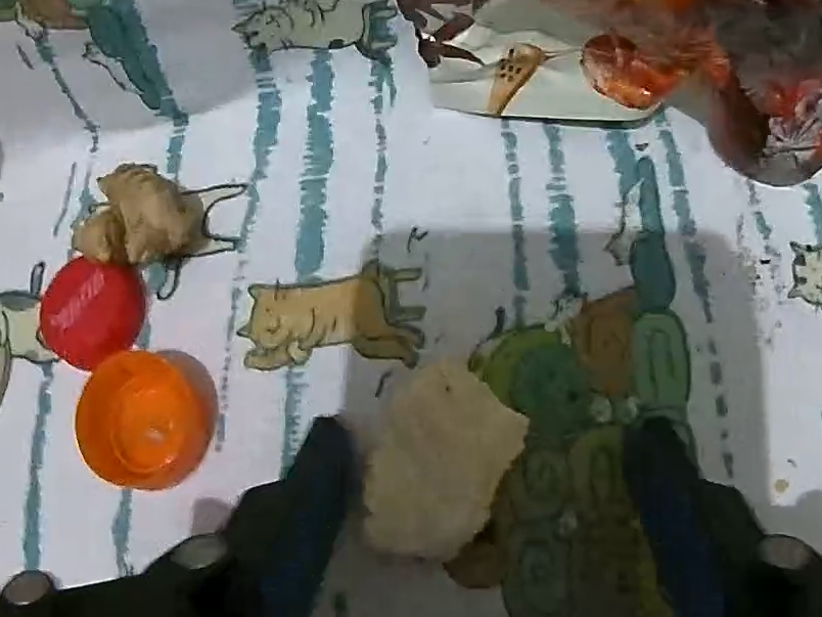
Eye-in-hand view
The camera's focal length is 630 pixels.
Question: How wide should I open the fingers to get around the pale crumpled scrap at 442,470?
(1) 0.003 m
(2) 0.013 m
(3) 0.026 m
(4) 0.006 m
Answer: (3) 0.026 m

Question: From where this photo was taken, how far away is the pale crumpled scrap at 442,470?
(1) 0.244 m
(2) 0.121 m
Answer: (2) 0.121 m

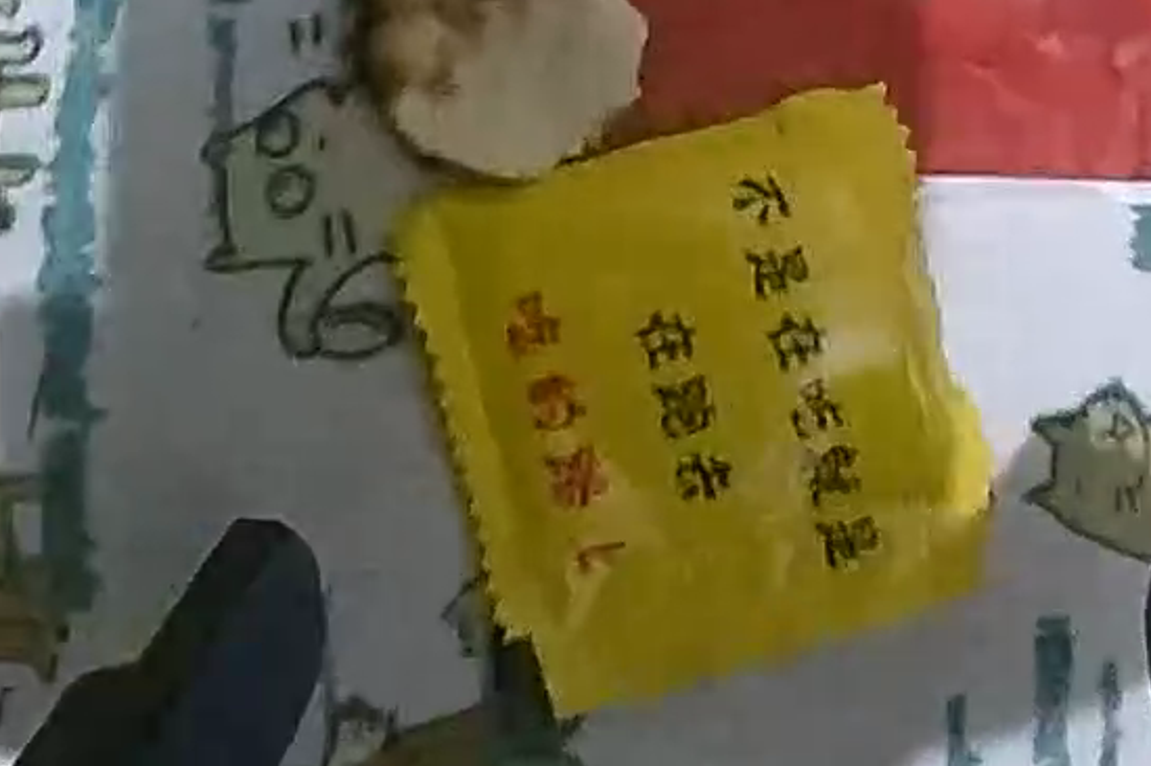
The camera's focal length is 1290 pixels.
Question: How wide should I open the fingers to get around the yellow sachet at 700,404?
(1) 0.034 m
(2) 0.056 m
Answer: (2) 0.056 m

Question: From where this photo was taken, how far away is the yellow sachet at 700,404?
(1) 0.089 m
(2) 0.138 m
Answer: (2) 0.138 m

